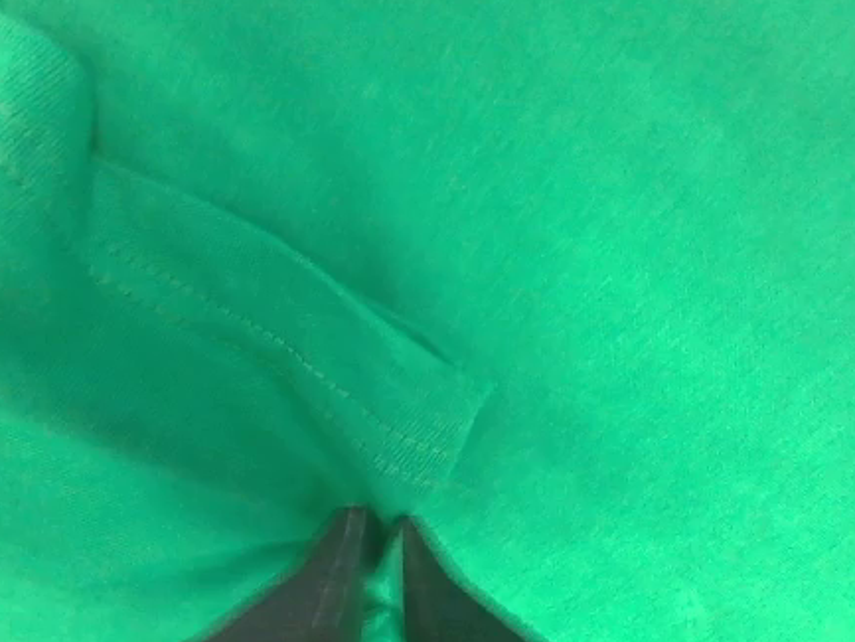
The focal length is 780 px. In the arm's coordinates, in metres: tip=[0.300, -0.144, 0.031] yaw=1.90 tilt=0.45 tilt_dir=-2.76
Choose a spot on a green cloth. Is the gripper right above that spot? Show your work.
Green cloth: pixel (611, 267)
Where the gripper would land: (377, 507)
Offset right in the image ≈ 0.043 m
Offset up in the image ≈ 0.048 m
Image right, in the arm's axes = (cos(yaw), sin(yaw)) = (cos(1.90), sin(1.90)) = (-0.323, 0.946)
Image up, in the arm's axes = (-sin(yaw), cos(yaw)) = (-0.946, -0.323)
Move = offset right × image right + offset up × image up = 0.043 × (-0.323, 0.946) + 0.048 × (-0.946, -0.323) = (-0.059, 0.025) m
Goal = tip + move = (0.300, -0.144) + (-0.059, 0.025) = (0.241, -0.119) m
Length of the move = √((-0.059)² + 0.025²) = 0.064 m
Lined up (within 0.02 m)? 0.064 ≥ 0.02, so no
